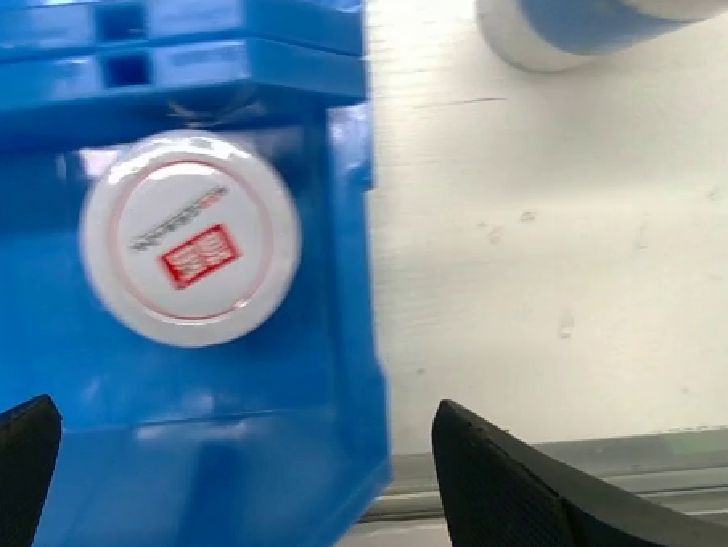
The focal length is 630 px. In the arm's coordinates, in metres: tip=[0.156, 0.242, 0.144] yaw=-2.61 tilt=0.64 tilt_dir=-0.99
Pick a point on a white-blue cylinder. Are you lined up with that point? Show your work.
White-blue cylinder: at (555, 7)
Spot straight below the gripper: (270, 309)
Gap right in the picture ≈ 0.088 m
Gap up in the picture ≈ 0.106 m
Picture right, in the arm's axes = (cos(yaw), sin(yaw)) = (cos(-2.61), sin(-2.61)) = (-0.862, -0.507)
Picture up, in the arm's axes = (-sin(yaw), cos(yaw)) = (0.507, -0.862)
Move = gap right × picture right + gap up × picture up = 0.088 × (-0.862, -0.507) + 0.106 × (0.507, -0.862) = (-0.022, -0.136) m
Target = tip + move = (0.156, 0.242) + (-0.022, -0.136) = (0.134, 0.106) m
Distance to move = √((-0.022)² + (-0.136)²) = 0.138 m
Lined up (within 0.02 m)? 0.138 ≥ 0.02, so no
